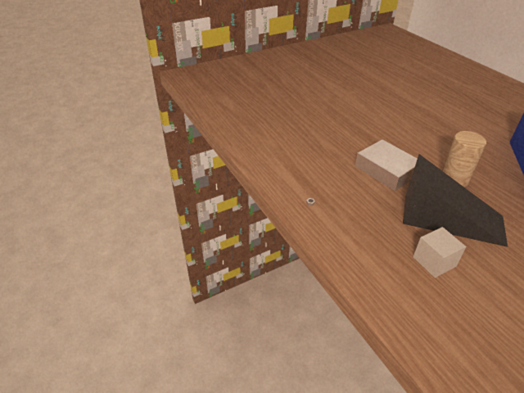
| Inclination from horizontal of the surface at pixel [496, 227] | 30 deg |
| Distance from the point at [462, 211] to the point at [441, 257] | 79 millimeters |
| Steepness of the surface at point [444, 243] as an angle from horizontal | 0 deg |
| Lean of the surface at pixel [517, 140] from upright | 0 deg |
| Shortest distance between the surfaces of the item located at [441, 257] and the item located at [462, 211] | 27 millimeters |
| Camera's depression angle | 41 deg |
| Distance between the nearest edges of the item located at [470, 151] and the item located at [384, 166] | 29 millimeters |
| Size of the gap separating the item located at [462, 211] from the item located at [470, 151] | 39 millimeters |
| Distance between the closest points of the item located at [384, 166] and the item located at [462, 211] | 15 millimeters |
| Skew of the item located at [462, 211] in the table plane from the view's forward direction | 72 deg |
